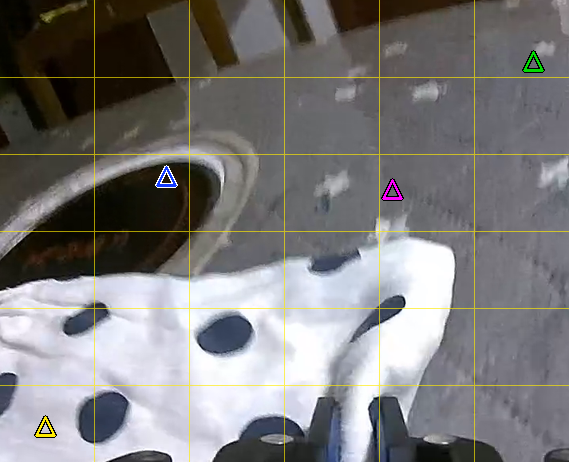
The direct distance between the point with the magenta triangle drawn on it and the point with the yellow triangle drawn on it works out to 0.209m.
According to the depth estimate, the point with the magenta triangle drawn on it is 0.313m from the camera.
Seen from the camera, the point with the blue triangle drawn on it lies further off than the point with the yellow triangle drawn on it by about 0.274m.
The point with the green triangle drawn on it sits 0.390m from the camera.
